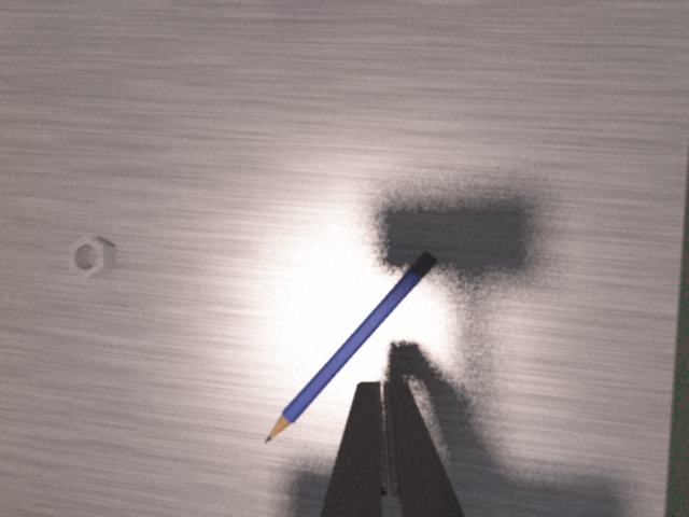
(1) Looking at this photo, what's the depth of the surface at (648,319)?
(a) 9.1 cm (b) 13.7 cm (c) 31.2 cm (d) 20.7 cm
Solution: d
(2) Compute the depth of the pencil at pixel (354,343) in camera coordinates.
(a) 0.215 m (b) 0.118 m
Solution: a
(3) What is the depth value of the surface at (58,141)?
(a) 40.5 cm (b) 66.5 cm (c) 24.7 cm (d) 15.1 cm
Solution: c
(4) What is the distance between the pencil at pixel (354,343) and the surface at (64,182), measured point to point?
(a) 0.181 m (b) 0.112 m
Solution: a
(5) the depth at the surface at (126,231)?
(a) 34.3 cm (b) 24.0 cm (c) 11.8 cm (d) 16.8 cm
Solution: b
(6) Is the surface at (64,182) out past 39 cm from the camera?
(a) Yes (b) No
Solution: b
